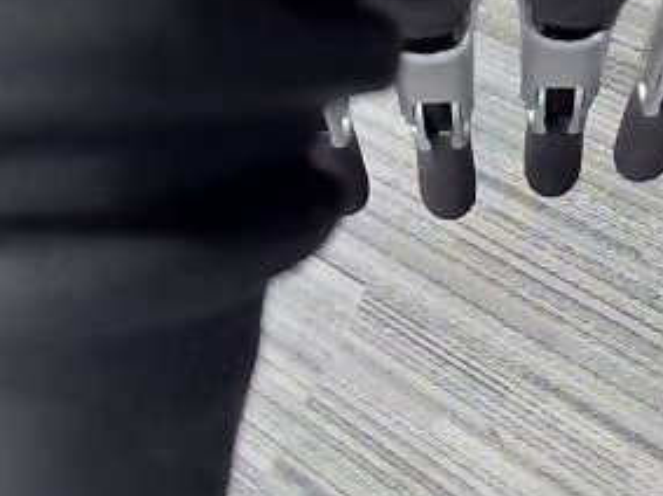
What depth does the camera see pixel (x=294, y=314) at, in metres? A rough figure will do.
0.71 m
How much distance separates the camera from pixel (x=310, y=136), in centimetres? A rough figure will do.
6 cm
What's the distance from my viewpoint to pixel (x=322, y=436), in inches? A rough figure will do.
26 in
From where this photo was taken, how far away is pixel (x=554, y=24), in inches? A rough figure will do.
6 in
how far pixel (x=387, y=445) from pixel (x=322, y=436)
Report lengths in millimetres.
69 mm
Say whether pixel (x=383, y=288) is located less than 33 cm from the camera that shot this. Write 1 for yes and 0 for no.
0
